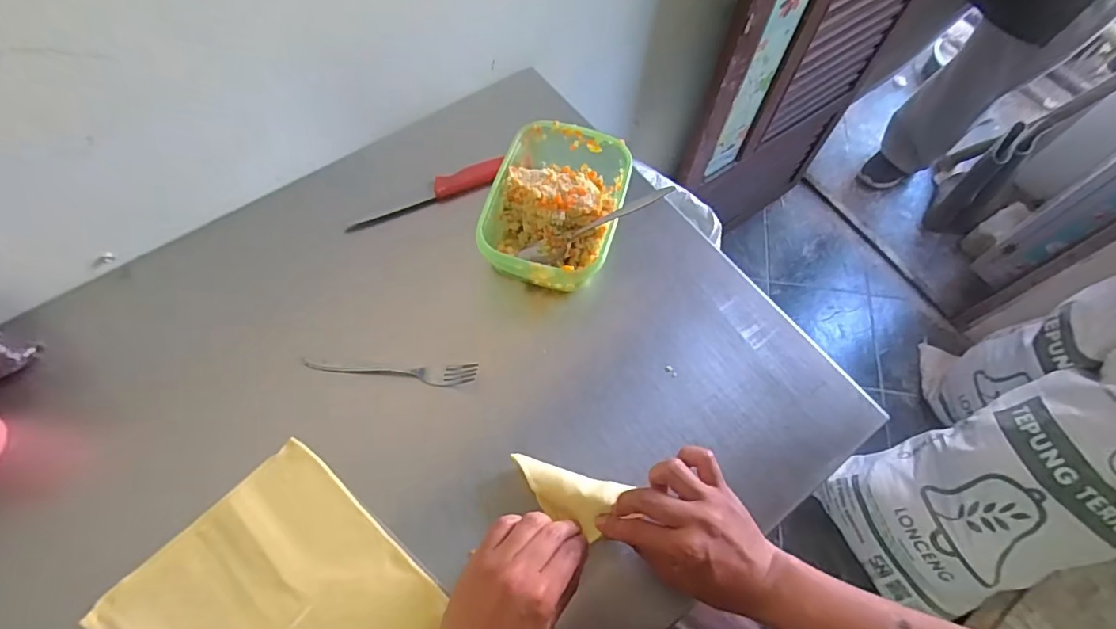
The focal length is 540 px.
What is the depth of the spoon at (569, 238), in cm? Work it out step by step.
Edges: (520, 258), (676, 189)
True size parallel to the image plane ≈ 17.5 cm
Size in the image = √((676 - 520)² + (258 - 189)²) = 171 px
Distance = focal length × true size / size in the image = 540 × 17.5 / 171 = 55.3 cm
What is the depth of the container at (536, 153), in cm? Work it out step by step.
Edges: (583, 126), (527, 283)
True size parallel to the image plane ≈ 18.0 cm
Size in the image = √((583 - 527)² + (283 - 126)²) = 167 px
Distance = focal length × true size / size in the image = 540 × 18.0 / 167 = 58.2 cm
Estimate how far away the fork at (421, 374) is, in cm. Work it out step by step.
Edges: (307, 367), (479, 369)
True size parallel to the image plane ≈ 16.4 cm
Size in the image = √((479 - 307)² + (369 - 367)²) = 172 px
Distance = focal length × true size / size in the image = 540 × 16.4 / 172 = 51.5 cm
